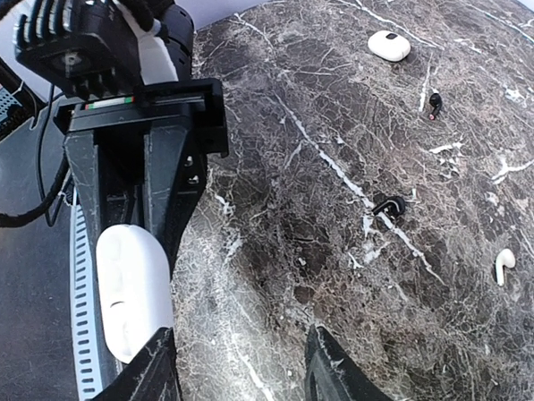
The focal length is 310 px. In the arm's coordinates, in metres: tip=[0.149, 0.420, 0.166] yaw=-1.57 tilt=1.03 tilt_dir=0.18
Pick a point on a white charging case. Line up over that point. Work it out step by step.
White charging case: pixel (387, 45)
Going straight down, the gripper lands at: (297, 350)
Offset right in the image ≈ 0.155 m
Offset up in the image ≈ 0.316 m
Image right, in the arm's axes = (cos(yaw), sin(yaw)) = (cos(-1.57), sin(-1.57)) = (0.001, -1.000)
Image up, in the arm's axes = (-sin(yaw), cos(yaw)) = (1.000, 0.001)
Move = offset right × image right + offset up × image up = 0.155 × (0.001, -1.000) + 0.316 × (1.000, 0.001) = (0.316, -0.155) m
New position = tip + move = (0.149, 0.420) + (0.316, -0.155) = (0.465, 0.265) m
Distance to move = √(0.316² + (-0.155)²) = 0.352 m
Lined up already (within 0.02 m)? 0.352 ≥ 0.02, so no
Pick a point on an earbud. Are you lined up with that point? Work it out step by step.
Earbud: pixel (436, 100)
Going straight down, the gripper lands at: (297, 350)
Offset right in the image ≈ 0.179 m
Offset up in the image ≈ 0.219 m
Image right, in the arm's axes = (cos(yaw), sin(yaw)) = (cos(-1.57), sin(-1.57)) = (0.001, -1.000)
Image up, in the arm's axes = (-sin(yaw), cos(yaw)) = (1.000, 0.001)
Move = offset right × image right + offset up × image up = 0.179 × (0.001, -1.000) + 0.219 × (1.000, 0.001) = (0.219, -0.179) m
New position = tip + move = (0.149, 0.420) + (0.219, -0.179) = (0.368, 0.241) m
Distance to move = √(0.219² + (-0.179)²) = 0.283 m
Lined up (within 0.02 m)? 0.283 ≥ 0.02, so no
